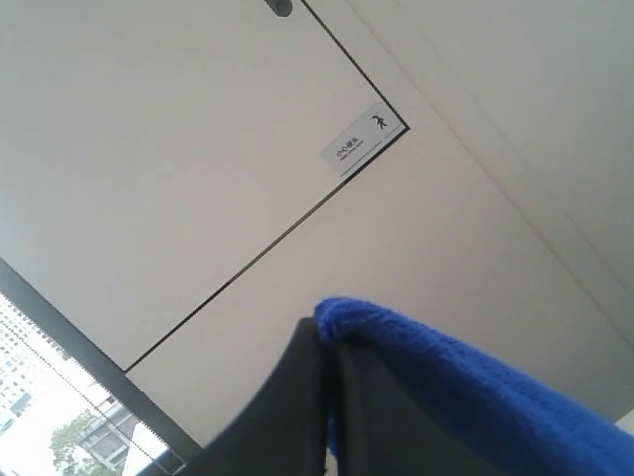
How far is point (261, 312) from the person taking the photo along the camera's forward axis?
1.000 metres

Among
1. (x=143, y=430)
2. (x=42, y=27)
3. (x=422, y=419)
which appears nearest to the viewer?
(x=422, y=419)

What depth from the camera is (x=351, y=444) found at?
0.072 metres

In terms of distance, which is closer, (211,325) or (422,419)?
(422,419)

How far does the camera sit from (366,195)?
95.0cm

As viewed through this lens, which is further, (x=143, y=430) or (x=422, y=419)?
(x=143, y=430)

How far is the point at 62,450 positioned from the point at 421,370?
126.0cm

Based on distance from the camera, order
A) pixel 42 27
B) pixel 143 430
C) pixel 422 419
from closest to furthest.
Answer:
pixel 422 419
pixel 42 27
pixel 143 430

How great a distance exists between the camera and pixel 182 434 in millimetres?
1075

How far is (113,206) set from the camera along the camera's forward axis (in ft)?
3.081

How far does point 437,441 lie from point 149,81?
922mm

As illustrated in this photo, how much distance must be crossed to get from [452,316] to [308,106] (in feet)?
1.594

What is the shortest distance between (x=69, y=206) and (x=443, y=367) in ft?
3.146

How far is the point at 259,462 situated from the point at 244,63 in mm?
892

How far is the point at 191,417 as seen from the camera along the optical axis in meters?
1.068

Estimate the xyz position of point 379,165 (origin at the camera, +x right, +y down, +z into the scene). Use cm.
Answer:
(11.5, -13.3, 93.8)

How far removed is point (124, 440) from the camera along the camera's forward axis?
1139mm

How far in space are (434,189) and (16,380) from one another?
0.927m

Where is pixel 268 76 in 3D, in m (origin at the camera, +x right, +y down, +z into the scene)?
(-0.084, -0.283, 0.892)

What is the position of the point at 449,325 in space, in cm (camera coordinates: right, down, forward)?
(25.8, 17.0, 101.5)

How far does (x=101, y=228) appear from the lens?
94.9cm

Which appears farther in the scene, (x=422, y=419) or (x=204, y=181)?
(x=204, y=181)

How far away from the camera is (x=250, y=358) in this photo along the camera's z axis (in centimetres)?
102.6
